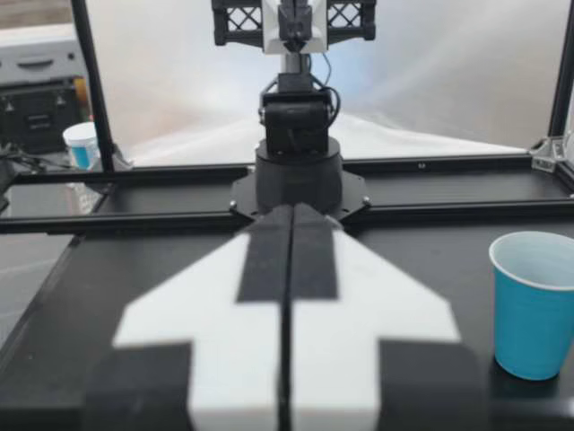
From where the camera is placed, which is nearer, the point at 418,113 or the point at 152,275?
the point at 152,275

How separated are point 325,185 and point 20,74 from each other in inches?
107.48

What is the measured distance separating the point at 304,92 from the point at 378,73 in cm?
31.5

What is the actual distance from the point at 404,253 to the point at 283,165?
19.7 centimetres

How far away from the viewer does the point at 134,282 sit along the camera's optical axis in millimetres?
700

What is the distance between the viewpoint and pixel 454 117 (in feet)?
3.379

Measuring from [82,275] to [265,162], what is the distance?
28.0 centimetres

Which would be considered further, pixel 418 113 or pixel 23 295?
pixel 418 113

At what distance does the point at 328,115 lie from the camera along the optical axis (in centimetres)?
73.2

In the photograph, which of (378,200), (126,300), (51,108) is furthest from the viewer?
(51,108)

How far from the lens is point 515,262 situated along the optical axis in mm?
538

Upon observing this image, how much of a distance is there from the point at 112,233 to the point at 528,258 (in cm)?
55.2

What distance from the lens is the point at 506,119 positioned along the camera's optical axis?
103.1 cm

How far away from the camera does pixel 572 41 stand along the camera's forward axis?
899mm

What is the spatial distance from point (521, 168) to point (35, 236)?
31.08 inches

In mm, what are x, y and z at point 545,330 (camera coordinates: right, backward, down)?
(229, -500, 94)

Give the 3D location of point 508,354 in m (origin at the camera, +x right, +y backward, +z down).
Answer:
(0.211, -0.538, 0.123)

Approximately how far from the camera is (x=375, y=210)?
82.4cm

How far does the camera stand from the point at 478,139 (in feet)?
3.447

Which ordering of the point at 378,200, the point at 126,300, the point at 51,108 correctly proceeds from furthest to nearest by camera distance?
the point at 51,108, the point at 378,200, the point at 126,300

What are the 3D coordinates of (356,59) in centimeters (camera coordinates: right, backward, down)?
(12.3, -97.2, -27.9)

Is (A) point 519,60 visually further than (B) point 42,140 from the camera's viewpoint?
No

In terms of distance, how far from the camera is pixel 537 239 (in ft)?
1.757
